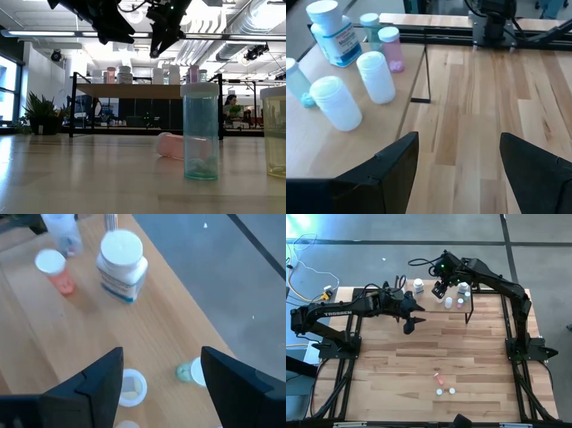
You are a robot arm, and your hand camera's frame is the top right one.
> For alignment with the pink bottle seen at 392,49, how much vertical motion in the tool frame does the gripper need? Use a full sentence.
In the gripper frame, the pink bottle seen at 392,49's up/down displacement from the approach line is 4.1 cm up.
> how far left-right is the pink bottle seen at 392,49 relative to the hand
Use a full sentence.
The sideways correction needed to align the end effector with the pink bottle seen at 392,49 is 8.3 cm left.
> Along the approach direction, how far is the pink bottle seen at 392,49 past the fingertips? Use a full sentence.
The along-axis distance from the fingertips to the pink bottle seen at 392,49 works out to 17.6 cm.
